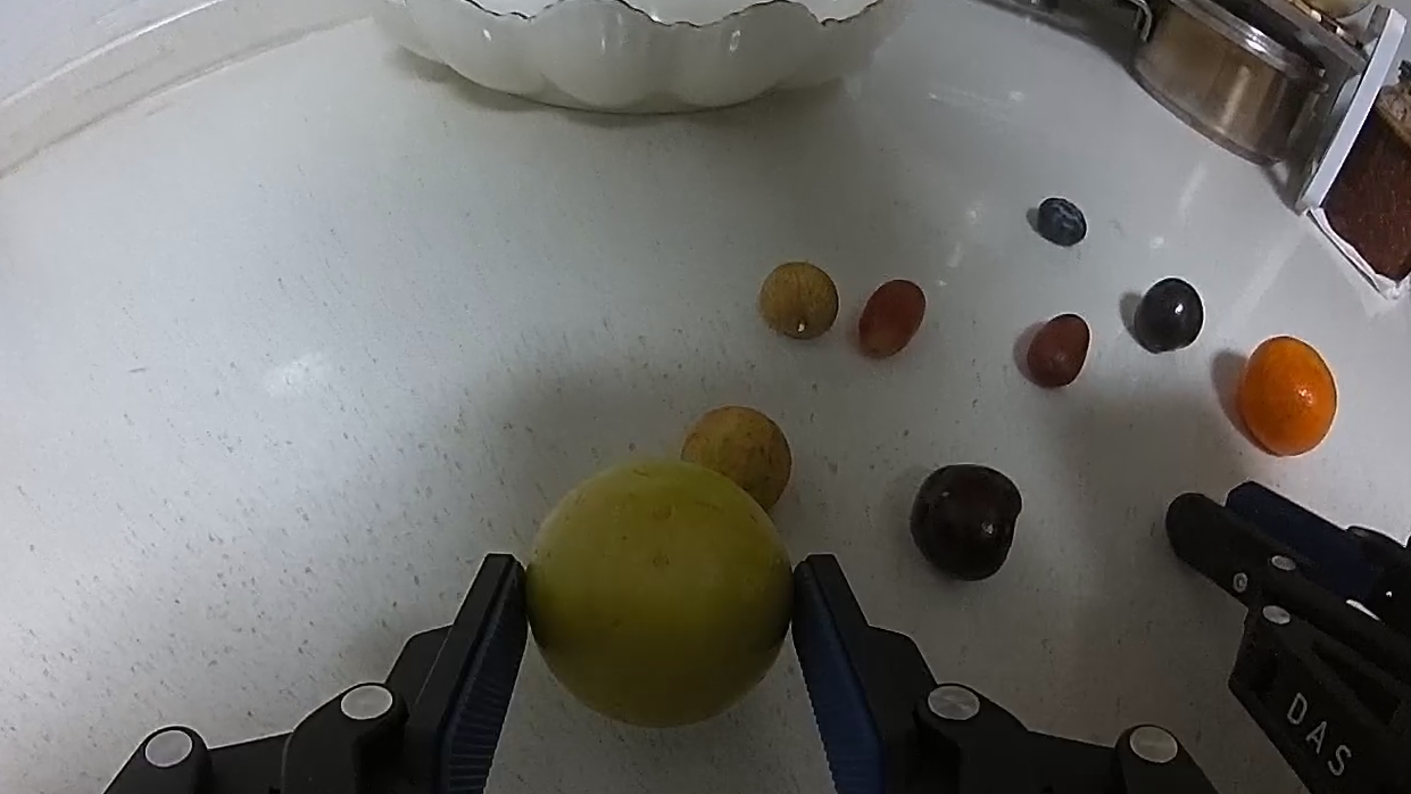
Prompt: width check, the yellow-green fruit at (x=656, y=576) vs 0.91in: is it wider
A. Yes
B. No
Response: A

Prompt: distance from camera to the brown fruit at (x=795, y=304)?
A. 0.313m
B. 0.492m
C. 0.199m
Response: C

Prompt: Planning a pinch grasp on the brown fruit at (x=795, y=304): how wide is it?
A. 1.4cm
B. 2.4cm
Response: B

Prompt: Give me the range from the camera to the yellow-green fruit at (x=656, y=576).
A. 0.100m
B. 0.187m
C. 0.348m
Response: A

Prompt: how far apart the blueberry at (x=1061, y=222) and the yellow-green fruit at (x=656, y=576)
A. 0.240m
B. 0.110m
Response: A

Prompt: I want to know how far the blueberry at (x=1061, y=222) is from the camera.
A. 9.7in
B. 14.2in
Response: A

